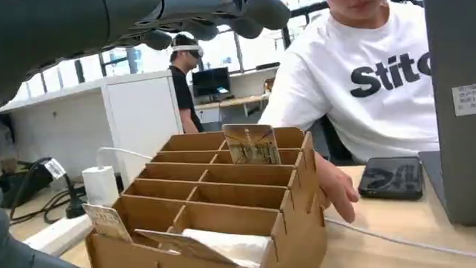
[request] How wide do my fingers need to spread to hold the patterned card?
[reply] approx. 0.051 m
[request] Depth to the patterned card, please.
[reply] approx. 0.303 m
